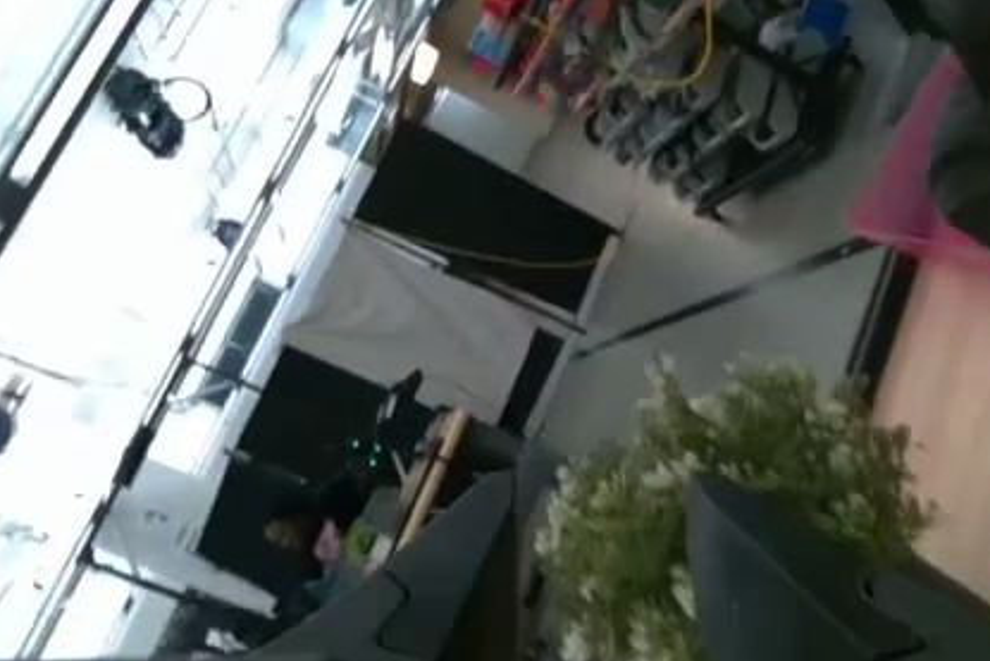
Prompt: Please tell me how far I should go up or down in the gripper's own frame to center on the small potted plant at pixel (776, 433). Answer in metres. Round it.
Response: Shift 0.08 metres down.

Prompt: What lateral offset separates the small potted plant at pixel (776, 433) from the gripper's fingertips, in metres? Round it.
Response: 0.09 metres to the right or so.

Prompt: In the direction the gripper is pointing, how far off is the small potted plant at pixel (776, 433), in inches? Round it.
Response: Something like 8 inches.

